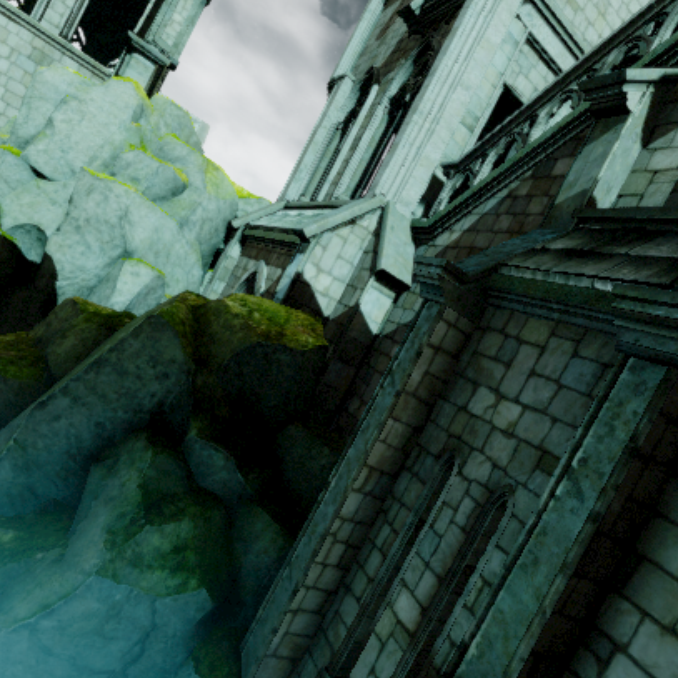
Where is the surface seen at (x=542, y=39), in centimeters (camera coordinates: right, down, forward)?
(446, -638, 1176)

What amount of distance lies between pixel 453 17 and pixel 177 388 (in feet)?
34.9

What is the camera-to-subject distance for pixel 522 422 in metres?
5.21

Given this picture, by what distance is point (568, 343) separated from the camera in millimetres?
5155

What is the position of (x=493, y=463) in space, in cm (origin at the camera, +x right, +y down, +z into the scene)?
(163, 131, 527)

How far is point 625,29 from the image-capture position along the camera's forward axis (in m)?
8.06

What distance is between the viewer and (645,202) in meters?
6.45

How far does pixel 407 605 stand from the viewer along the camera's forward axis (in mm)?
5412

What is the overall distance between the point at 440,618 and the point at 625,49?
332 inches

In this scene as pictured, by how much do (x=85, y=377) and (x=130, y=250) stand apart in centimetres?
855

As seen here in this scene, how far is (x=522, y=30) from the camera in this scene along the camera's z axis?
11.6 meters

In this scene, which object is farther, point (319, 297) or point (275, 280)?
point (275, 280)

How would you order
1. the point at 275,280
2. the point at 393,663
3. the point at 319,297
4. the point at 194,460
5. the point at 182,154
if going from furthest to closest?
1. the point at 182,154
2. the point at 275,280
3. the point at 319,297
4. the point at 194,460
5. the point at 393,663

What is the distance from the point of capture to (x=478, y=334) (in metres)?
6.45

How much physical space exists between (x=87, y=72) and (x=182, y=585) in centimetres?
2019

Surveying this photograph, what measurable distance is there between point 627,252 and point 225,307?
5913 mm

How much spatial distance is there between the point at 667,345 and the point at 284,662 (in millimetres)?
5799

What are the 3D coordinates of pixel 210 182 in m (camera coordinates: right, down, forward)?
(-3.57, -4.43, 16.87)

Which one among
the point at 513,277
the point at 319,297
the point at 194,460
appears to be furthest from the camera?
the point at 319,297

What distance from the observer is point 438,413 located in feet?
21.0

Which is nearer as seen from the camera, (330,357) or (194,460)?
(194,460)

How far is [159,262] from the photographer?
52.6 feet

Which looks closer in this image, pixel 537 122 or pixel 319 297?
pixel 537 122
